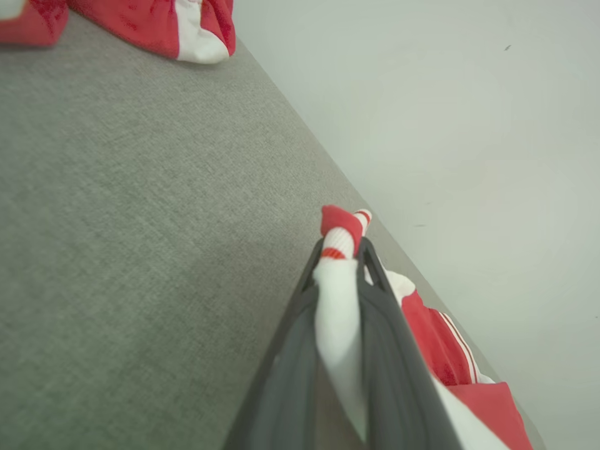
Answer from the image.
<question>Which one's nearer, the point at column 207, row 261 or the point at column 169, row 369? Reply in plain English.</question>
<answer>The point at column 169, row 369 is nearer.</answer>
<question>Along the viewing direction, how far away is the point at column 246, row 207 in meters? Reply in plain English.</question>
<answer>Looks like 0.180 meters.</answer>
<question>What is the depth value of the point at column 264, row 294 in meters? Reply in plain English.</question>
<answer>0.160 meters, roughly.</answer>
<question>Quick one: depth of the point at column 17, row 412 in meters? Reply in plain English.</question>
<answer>Its depth is about 0.083 meters.</answer>
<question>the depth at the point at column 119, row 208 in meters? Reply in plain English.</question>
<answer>Around 0.125 meters.</answer>
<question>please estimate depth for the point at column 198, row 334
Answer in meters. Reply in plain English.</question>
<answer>Around 0.126 meters.</answer>
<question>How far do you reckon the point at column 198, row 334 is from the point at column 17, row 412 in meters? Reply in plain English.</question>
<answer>Looks like 0.054 meters.</answer>
